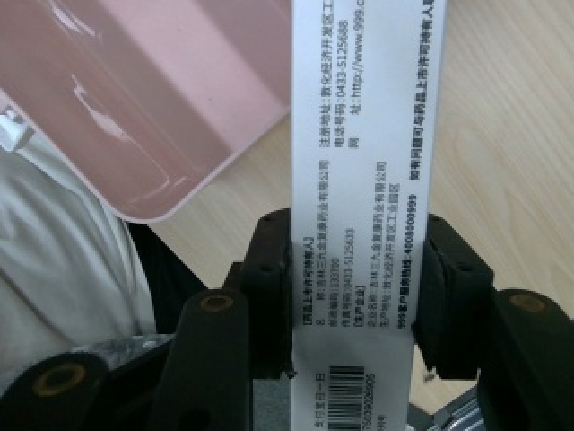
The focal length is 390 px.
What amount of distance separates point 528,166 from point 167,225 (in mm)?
314

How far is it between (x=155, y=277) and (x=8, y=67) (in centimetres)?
24.4

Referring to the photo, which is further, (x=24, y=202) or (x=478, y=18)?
(x=24, y=202)

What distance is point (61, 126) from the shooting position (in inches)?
8.65

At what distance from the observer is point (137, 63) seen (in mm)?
316

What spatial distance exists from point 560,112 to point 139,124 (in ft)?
1.14

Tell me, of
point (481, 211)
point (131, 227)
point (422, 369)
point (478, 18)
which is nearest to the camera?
point (478, 18)

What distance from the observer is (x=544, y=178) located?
31.8cm

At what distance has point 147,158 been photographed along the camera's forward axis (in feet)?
1.07

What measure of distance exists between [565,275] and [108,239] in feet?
1.41

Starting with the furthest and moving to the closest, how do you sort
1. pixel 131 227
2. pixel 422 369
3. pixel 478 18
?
1. pixel 131 227
2. pixel 422 369
3. pixel 478 18

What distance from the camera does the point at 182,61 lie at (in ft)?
1.03

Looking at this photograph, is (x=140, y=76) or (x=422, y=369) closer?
(x=140, y=76)

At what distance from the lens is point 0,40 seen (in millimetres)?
226

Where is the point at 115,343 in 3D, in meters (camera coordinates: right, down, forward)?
(-0.162, 0.122, 0.382)

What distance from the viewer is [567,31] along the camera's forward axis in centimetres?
29.0

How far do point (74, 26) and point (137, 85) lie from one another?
2.47 inches

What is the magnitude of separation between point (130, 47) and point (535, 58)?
32.2 cm

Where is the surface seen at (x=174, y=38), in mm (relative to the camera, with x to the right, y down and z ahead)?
(-87, -138, 310)

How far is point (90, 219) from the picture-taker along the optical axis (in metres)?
0.38

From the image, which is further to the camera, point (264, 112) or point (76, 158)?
point (264, 112)

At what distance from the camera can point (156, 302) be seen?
0.42 meters

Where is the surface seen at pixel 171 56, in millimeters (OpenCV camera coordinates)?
(-91, -125, 313)
